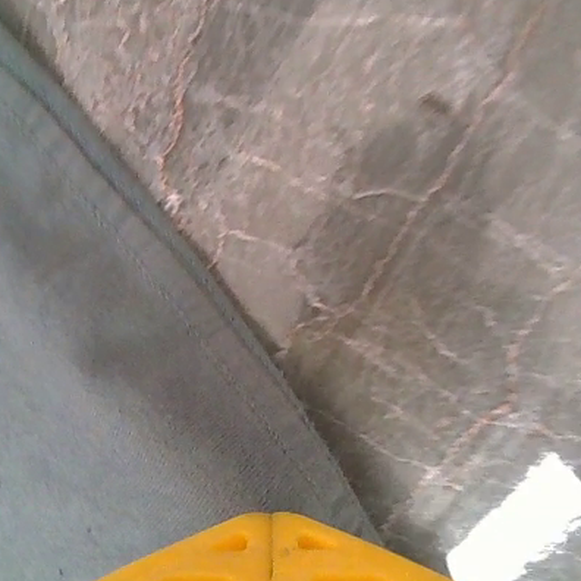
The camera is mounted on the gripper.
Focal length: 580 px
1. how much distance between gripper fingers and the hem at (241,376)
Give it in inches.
1.5 inches.
